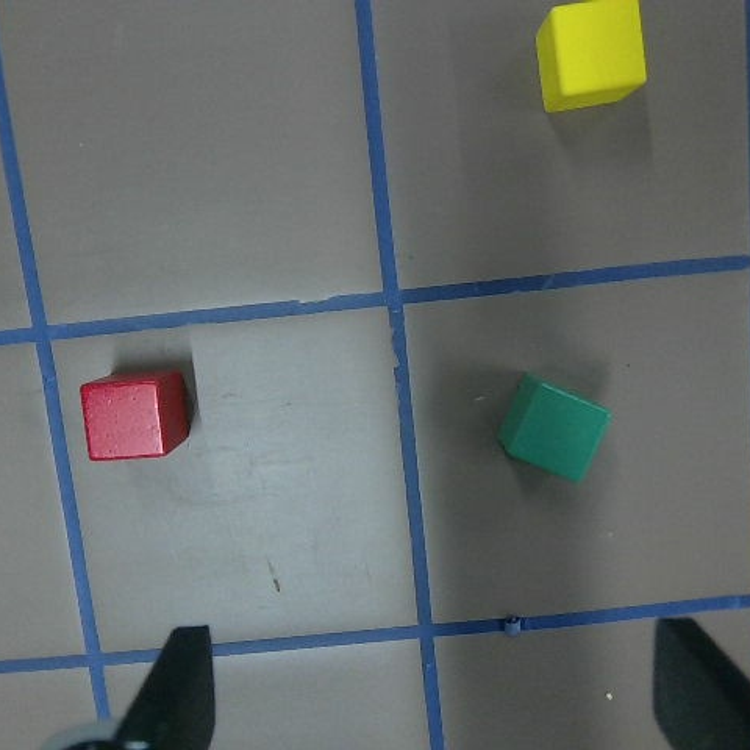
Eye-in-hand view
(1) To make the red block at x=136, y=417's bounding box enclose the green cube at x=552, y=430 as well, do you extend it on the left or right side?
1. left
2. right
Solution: 2
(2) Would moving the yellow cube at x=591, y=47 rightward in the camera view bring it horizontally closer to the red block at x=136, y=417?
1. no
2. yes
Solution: 1
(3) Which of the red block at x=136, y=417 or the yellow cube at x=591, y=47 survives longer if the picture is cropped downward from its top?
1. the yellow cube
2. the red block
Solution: 2
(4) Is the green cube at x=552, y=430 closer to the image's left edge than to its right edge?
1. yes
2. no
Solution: 2
